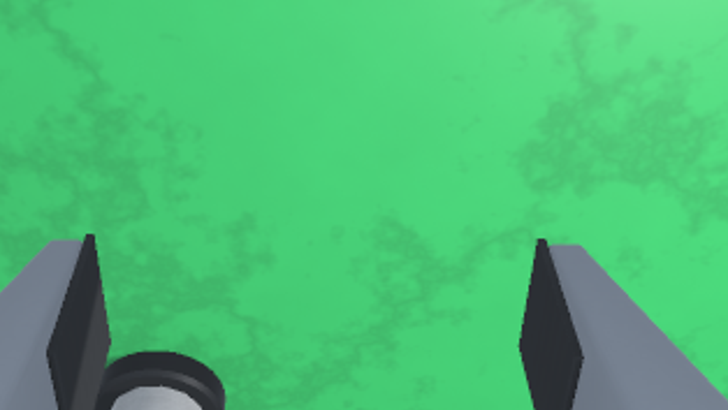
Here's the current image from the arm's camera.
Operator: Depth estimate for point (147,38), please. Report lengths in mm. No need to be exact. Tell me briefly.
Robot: The camera is 481 mm from point (147,38).
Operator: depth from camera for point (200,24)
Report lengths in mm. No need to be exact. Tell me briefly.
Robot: I'd say 478 mm.
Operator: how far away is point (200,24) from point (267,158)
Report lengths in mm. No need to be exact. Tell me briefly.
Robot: I get 92 mm.
